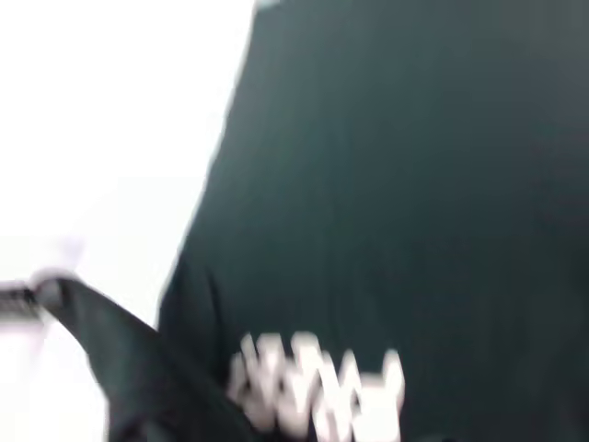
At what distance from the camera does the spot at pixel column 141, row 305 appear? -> I'd say 62.4 centimeters.
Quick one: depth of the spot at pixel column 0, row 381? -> Roughly 81.8 centimeters from the viewpoint.
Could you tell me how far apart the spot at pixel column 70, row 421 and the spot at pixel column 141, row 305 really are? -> Best guess: 16.2 centimeters.
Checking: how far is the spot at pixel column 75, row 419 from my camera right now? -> Estimated at 63.9 centimeters.
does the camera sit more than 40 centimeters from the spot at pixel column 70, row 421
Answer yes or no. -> Yes.
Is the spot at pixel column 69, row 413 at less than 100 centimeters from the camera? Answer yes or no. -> Yes.
